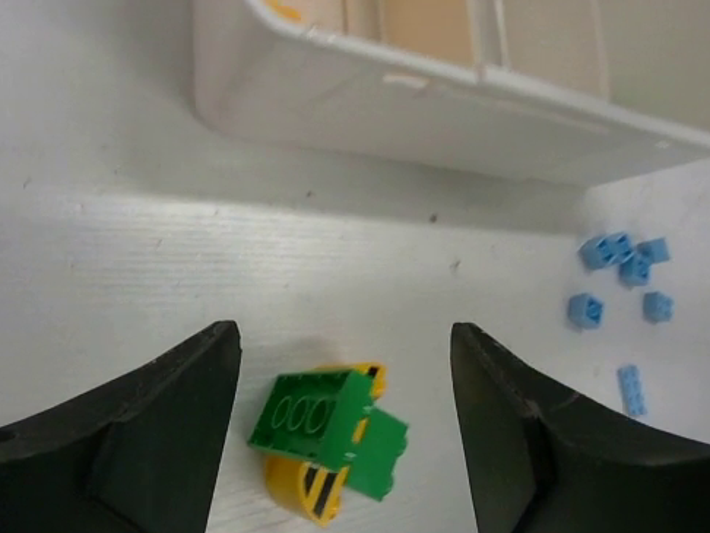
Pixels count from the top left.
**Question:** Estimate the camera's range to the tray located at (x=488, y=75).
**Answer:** Depth: 7.5 inches.

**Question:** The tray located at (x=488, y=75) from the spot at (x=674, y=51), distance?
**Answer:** The distance is about 8.1 inches.

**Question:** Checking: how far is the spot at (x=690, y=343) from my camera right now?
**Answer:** Close to 15.5 inches.

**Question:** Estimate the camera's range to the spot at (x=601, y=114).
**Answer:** Around 8.8 inches.

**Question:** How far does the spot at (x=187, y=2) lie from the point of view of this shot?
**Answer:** 9.6 inches.

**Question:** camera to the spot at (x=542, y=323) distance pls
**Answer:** The spot at (x=542, y=323) sits about 12.6 inches away.

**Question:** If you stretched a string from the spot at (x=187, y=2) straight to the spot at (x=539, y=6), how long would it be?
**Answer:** Estimated: 7.4 inches.

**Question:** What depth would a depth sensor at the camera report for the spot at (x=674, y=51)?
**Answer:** 12.8 inches.

